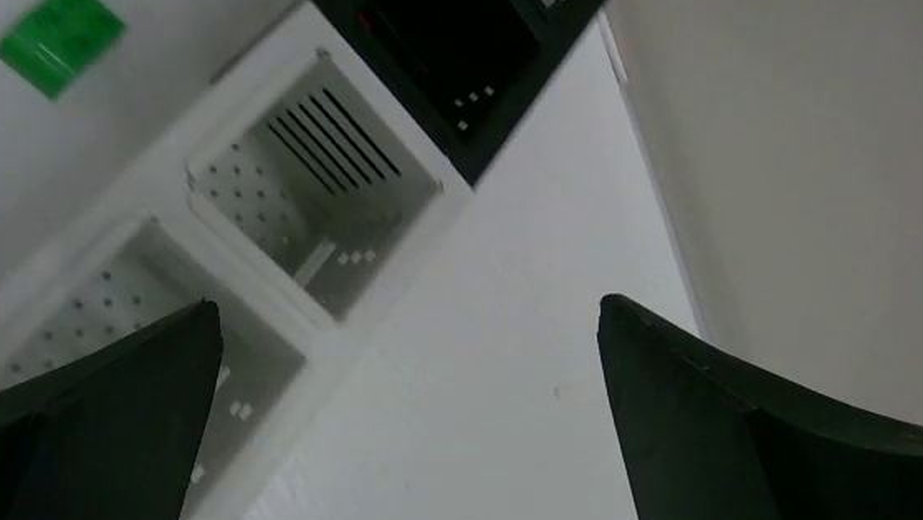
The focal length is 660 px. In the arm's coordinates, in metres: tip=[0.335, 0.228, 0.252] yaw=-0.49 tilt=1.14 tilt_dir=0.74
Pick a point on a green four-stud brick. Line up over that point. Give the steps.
Green four-stud brick: pixel (70, 28)
Going straight down, the gripper lands at: (251, 320)
Offset right in the image ≈ -0.053 m
Offset up in the image ≈ 0.135 m
Image right, in the arm's axes = (cos(yaw), sin(yaw)) = (cos(-0.49), sin(-0.49)) = (0.882, -0.471)
Image up, in the arm's axes = (-sin(yaw), cos(yaw)) = (0.471, 0.882)
Move = offset right × image right + offset up × image up = -0.053 × (0.882, -0.471) + 0.135 × (0.471, 0.882) = (0.017, 0.144) m
Goal = tip + move = (0.335, 0.228) + (0.017, 0.144) = (0.352, 0.372) m
Distance to move = √(0.017² + 0.144²) = 0.145 m
Lined up already (within 0.02 m)? 0.145 ≥ 0.02, so no
